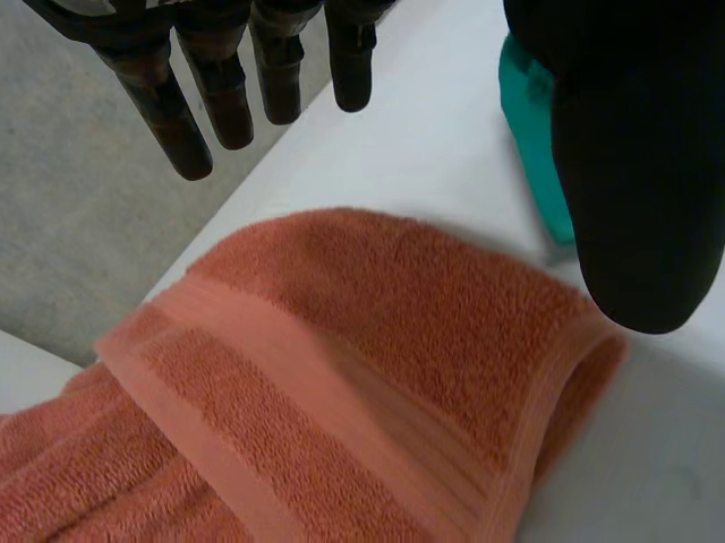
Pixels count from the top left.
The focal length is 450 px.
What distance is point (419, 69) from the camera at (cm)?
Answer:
38.1 centimetres
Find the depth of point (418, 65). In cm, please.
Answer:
38.9 centimetres
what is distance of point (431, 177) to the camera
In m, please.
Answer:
0.262 metres
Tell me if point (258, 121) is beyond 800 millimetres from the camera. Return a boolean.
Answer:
false
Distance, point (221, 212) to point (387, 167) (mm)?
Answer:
332 millimetres
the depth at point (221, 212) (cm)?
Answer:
57.3 centimetres
